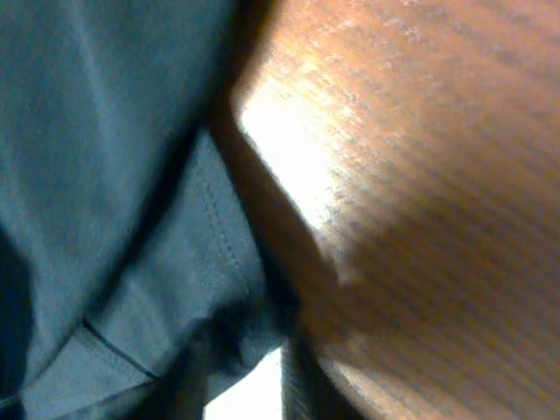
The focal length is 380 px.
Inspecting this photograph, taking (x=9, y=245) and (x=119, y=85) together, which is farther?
(x=9, y=245)

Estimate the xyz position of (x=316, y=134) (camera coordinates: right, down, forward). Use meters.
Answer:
(0.008, -0.017, 0.086)

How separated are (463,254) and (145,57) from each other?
82 millimetres

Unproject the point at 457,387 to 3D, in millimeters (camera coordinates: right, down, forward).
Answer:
(40, 40, 89)

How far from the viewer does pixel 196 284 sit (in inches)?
3.79

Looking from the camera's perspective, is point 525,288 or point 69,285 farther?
point 69,285

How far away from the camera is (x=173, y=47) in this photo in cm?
8.2

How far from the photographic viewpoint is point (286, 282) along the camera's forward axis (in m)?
0.095

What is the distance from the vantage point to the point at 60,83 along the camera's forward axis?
9.4 centimetres

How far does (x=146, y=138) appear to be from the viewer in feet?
0.287

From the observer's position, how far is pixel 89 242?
101 mm

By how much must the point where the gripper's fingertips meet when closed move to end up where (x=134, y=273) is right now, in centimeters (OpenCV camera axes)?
(-3.1, -1.7, 0.7)

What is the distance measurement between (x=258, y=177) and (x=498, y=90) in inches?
2.04

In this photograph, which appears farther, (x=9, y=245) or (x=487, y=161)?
(x=9, y=245)

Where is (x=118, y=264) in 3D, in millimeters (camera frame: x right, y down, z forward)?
(-45, 15, 101)

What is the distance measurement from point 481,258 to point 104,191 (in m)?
0.090

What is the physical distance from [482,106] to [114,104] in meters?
0.079

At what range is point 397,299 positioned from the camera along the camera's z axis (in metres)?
0.089

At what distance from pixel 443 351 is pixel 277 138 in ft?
0.202

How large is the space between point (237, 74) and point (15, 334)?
11.4 cm

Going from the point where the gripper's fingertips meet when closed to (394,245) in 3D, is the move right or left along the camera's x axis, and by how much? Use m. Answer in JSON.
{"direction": "right", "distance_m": 0.034}

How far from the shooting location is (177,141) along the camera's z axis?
8.8 cm

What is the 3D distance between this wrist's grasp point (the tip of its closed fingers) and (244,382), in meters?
0.016

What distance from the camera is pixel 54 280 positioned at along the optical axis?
10.8 centimetres

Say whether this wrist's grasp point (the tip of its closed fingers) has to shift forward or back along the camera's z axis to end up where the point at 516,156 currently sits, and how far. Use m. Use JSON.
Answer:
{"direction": "back", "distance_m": 0.018}
